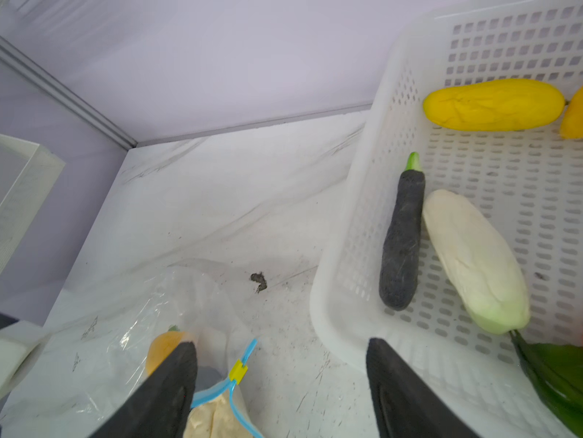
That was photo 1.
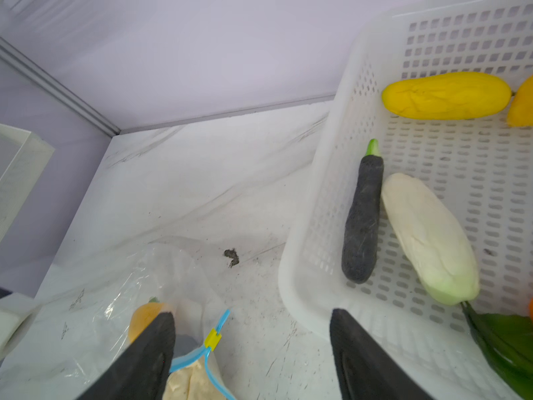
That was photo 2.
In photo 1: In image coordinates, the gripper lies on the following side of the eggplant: left.
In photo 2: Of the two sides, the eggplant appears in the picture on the right.
